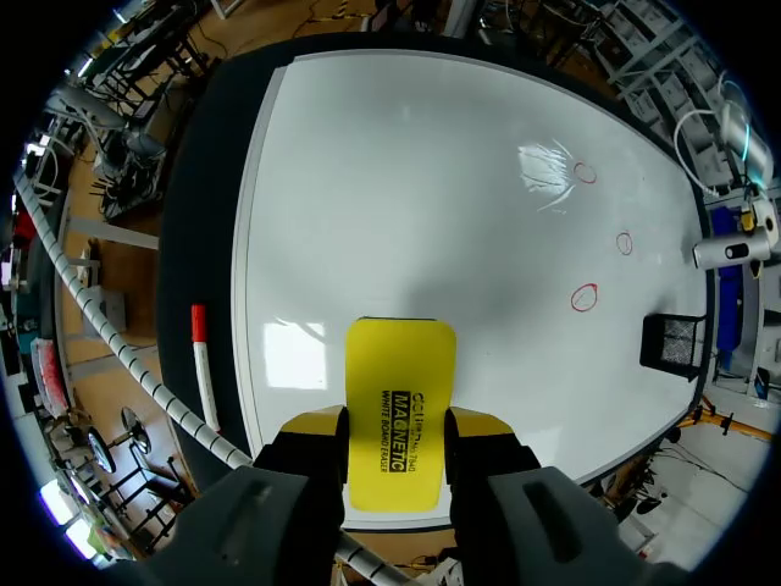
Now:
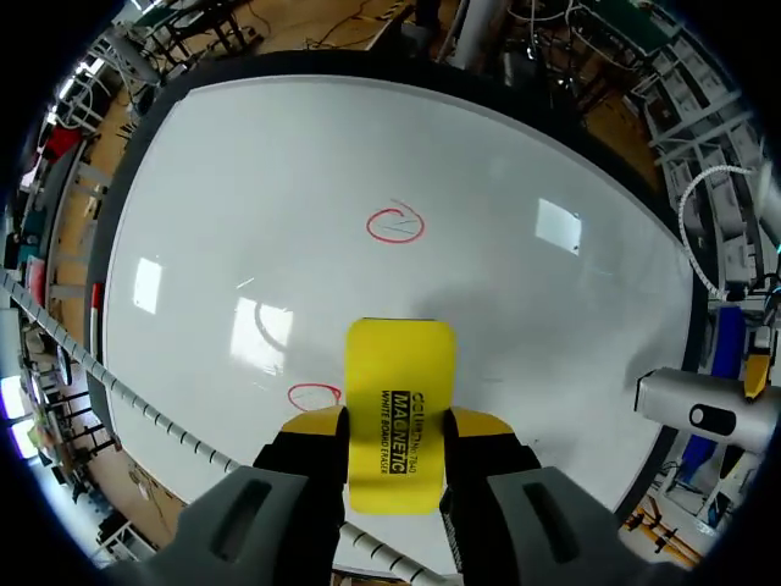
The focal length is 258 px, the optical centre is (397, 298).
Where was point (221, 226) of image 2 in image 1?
[475, 173]
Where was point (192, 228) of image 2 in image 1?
[434, 177]
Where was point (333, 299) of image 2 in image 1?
[579, 221]
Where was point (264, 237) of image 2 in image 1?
[522, 181]
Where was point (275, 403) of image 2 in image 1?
[564, 314]
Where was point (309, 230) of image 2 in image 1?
[549, 176]
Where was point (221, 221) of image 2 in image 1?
[473, 169]
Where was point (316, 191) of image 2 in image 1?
[539, 149]
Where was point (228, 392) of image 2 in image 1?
[526, 326]
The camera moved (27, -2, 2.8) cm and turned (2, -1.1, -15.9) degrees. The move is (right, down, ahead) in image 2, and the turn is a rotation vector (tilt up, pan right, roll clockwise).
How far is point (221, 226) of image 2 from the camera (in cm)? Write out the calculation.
In image 1: (475, 173)
Lens distortion: too large to triangulate
Depth by eye ~ 19.1 cm
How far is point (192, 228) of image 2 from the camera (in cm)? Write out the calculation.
In image 1: (434, 177)
Lens distortion: too large to triangulate
Depth by eye ~ 18.9 cm
